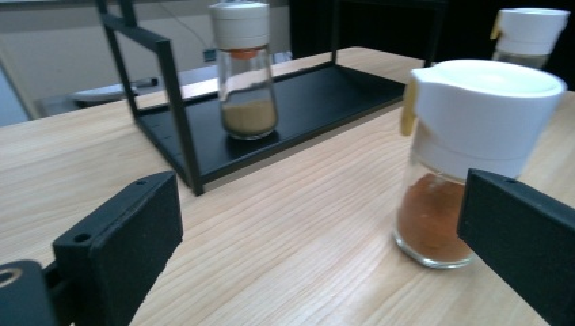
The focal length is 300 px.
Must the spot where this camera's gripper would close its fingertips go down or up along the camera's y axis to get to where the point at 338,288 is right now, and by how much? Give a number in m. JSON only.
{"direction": "down", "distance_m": 0.084}

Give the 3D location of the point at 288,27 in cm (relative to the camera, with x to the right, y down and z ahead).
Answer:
(0.3, -87.0, 188.5)

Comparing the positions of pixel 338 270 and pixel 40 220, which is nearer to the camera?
pixel 338 270

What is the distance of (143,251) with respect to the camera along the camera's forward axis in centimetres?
7.4

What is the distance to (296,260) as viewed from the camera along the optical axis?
23.6 cm

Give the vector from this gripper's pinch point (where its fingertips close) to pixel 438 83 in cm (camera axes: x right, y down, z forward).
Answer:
(7.6, -5.3, 5.3)

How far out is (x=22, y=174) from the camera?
0.341m

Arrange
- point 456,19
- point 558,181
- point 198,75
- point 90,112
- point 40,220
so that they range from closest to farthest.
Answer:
point 40,220 < point 558,181 < point 90,112 < point 456,19 < point 198,75

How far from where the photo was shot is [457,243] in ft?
0.691

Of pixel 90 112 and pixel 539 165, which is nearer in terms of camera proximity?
pixel 539 165

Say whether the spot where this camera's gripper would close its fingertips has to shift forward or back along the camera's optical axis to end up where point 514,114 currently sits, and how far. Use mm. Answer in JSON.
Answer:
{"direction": "forward", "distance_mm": 44}

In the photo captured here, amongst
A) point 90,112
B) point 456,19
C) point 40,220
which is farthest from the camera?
point 456,19

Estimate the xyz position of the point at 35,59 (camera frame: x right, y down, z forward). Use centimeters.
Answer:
(-108.0, -44.8, 125.5)

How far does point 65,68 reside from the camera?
1.324 metres

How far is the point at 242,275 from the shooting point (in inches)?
8.85

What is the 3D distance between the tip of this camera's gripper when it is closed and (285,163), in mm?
239

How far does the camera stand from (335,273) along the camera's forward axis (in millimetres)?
225

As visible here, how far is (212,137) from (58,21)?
134.6cm

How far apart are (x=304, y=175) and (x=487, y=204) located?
0.829 ft

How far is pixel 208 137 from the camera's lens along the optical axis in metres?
0.377

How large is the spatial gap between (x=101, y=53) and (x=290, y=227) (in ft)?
4.982

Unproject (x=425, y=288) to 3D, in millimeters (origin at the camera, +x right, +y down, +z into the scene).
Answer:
(101, 92, 215)

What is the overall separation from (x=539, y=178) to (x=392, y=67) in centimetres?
44.6

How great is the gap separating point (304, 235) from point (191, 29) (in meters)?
1.575

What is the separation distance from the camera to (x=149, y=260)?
0.255ft

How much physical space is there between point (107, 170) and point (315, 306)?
0.942 feet
